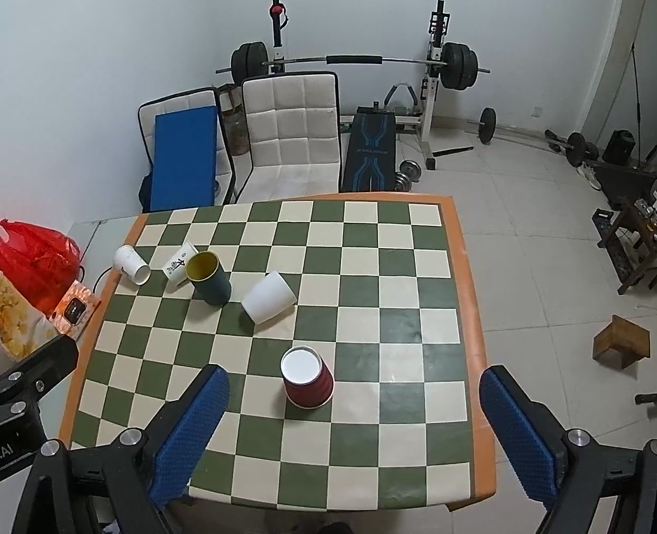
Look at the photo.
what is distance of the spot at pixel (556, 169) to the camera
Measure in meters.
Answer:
2.24 m
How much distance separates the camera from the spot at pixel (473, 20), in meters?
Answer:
1.45 m
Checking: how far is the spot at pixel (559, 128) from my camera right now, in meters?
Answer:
1.99 m
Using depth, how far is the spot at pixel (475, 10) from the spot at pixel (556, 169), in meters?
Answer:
1.56 m
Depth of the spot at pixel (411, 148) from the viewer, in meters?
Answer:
2.30 m
